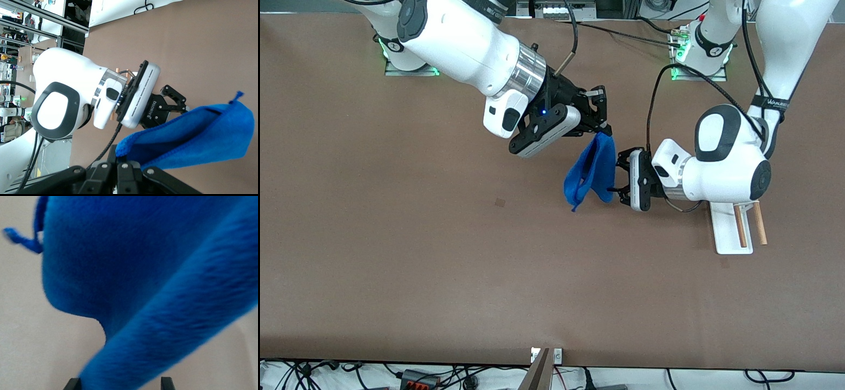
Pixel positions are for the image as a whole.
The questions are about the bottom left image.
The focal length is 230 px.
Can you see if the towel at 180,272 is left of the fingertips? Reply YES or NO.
NO.

